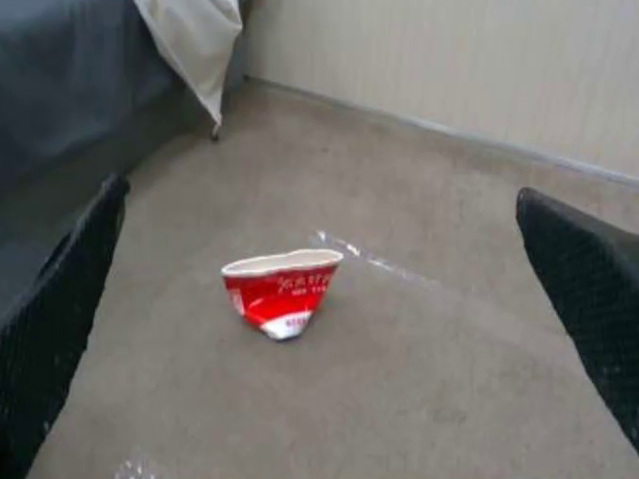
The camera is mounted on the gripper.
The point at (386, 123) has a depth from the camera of 42.0 inches.
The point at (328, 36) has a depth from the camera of 42.1 inches.
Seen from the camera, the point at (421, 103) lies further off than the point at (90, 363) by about 18.8 inches.
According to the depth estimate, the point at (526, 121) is 38.3 inches from the camera.
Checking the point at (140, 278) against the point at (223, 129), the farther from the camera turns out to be the point at (223, 129).
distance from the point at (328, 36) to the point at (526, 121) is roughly 17.8 inches
